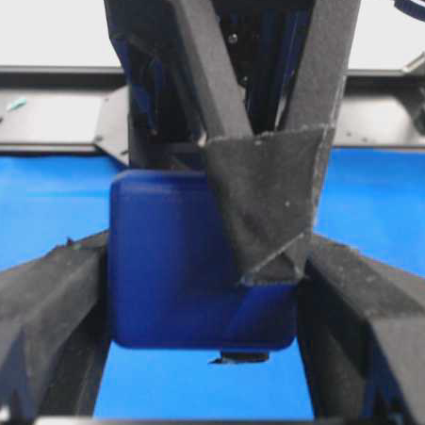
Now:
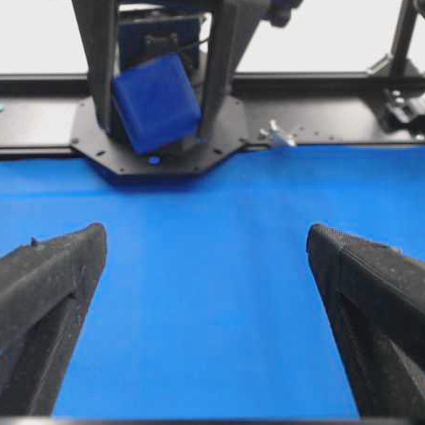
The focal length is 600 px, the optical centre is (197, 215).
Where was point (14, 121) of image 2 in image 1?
[37, 115]
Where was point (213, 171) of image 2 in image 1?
hidden
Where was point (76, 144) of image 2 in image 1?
[100, 142]
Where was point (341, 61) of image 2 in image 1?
[375, 57]
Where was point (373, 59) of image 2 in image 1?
[410, 57]
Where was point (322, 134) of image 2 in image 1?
[354, 135]
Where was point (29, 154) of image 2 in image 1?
[51, 150]
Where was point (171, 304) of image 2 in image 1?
hidden
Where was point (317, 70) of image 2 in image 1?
[349, 66]
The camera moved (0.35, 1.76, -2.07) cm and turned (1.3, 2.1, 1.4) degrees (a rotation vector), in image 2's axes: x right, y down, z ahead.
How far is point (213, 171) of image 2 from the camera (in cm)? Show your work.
Match in image 1: hidden, so can't triangulate
Depth by eye ≈ 66.3 cm
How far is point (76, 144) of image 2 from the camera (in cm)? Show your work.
Match in image 1: (100, 142)
Lens distortion: small
Corrected for the turn = (100, 142) rotated by (-1.3, -2.1, -1.4) degrees = (76, 158)
Shift in y = 158 - 144 = 14 px
Pixels from centre = 158 - 215 = -57 px
Depth = (focal length * move down - pixels from centre * move ahead) / shift = (600 * 1.76 - (-57) * (-2.07)) / 14 = (1056 - 117.99) / 14 = 938.01 / 14 = 67.0 cm
